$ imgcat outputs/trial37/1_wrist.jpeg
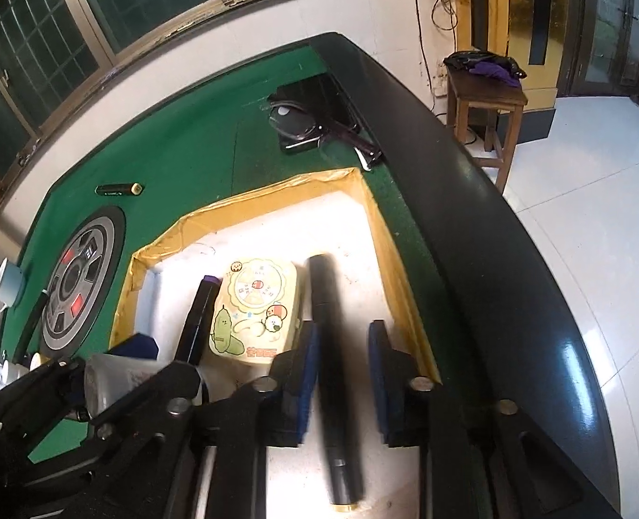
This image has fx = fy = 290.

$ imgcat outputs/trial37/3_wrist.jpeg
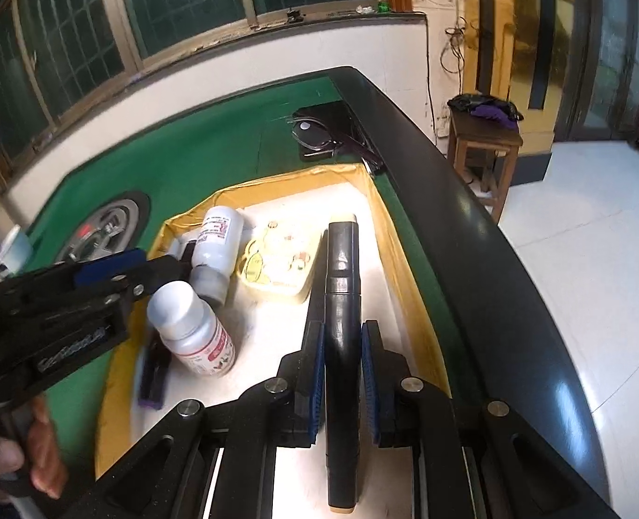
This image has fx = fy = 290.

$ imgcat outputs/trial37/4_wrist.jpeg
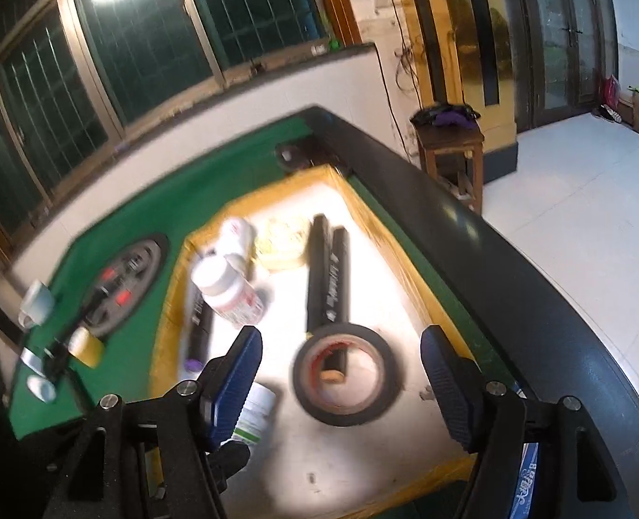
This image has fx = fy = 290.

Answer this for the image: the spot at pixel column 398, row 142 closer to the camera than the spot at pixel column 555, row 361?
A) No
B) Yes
A)
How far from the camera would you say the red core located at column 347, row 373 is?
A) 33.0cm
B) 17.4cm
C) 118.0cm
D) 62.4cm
B)
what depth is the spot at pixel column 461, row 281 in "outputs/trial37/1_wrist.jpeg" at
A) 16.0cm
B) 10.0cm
A)
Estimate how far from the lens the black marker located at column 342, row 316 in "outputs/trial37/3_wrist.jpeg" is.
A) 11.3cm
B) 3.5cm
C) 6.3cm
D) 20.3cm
A)
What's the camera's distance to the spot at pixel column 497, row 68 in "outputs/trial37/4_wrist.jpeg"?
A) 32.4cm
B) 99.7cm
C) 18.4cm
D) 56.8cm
B)
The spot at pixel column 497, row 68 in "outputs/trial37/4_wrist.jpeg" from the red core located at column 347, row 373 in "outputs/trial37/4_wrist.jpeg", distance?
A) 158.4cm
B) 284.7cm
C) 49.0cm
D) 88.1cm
A)
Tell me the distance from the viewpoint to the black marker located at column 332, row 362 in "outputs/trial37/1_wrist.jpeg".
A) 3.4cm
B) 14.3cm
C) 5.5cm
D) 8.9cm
B)
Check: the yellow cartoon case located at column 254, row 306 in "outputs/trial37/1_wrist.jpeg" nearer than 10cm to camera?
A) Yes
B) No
B)
